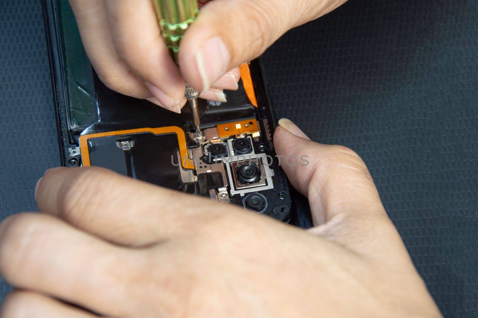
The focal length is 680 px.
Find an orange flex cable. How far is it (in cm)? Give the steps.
Pixel: (133, 131)
Endpoints: (80, 142), (185, 142)
Apparent size = 185 - 80 = 105 px
Real size ≈ 3.2 cm
Distance from the camera = focal length × real size / apparent size = 680 × 3.2 / 105 = 20.7 cm
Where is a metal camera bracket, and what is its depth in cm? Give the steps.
Pixel: (262, 168)
Endpoints: (227, 172), (273, 173)
Apparent size = √((273 - 227)² + (173 - 172)²) = 46 px
Real size ≈ 1.4 cm
Distance from the camera = focal length × real size / apparent size = 680 × 1.4 / 46 = 20.7 cm
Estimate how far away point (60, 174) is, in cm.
15.8
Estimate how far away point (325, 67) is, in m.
0.242
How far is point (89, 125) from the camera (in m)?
0.208
